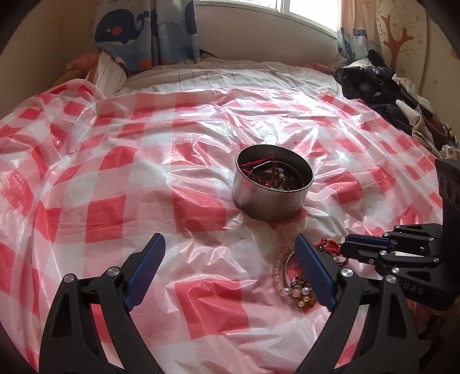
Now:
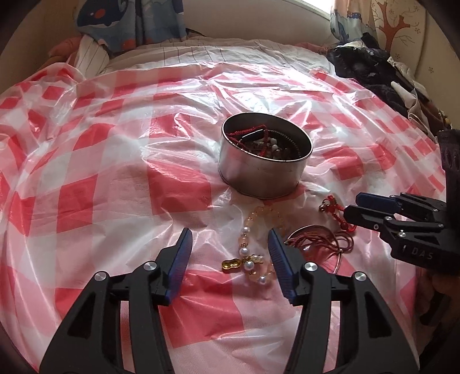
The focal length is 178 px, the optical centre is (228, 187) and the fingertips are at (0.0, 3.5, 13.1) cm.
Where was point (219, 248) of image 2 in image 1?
[232, 262]
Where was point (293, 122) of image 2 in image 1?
[300, 151]
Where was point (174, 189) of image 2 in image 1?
[195, 212]
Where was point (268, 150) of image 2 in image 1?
[275, 179]
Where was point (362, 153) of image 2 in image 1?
[362, 177]
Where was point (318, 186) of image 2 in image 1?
[319, 211]
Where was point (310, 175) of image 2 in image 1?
[311, 200]
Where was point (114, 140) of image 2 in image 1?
[139, 165]
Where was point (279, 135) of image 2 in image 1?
[285, 166]
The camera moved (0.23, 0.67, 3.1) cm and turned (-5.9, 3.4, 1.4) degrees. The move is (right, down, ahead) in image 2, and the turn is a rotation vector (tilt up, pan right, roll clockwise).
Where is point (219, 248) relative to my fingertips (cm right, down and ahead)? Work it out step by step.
Same point in image 1: (232, 262)
Lens distortion: small
Corrected for the turn = (232, 262) rotated by (5.9, -3.4, -1.4) degrees = (223, 241)
Disparity in y = 241 − 248 = -7 px, too small to triangulate
Estimated depth ≈ 12.9 cm
Right of the camera ≈ -0.7 cm
Down from the camera ≈ 4.6 cm
Offset = (right, down, depth) − fingertips = (-0.7, 4.6, 12.9) − (0.0, 3.5, 13.1) = (-0.7, 1.1, -0.2) cm
If I closed now, would that point be between the fingertips? maybe
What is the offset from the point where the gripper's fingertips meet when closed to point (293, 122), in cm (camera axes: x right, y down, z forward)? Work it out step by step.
Same point in image 1: (300, 151)
Lens distortion: small
Corrected for the turn = (300, 151) rotated by (5.9, -3.4, -1.4) degrees = (289, 131)
Disparity in y = 131 − 122 = 9 px, too small to triangulate
Estimated depth ≈ 26.2 cm
Right of the camera ≈ 10.7 cm
Down from the camera ≈ -10.6 cm
Offset = (right, down, depth) − fingertips = (10.7, -10.6, 26.2) − (0.0, 3.5, 13.1) = (10.7, -14.1, 13.1) cm
If I closed now, would that point be between the fingertips? no
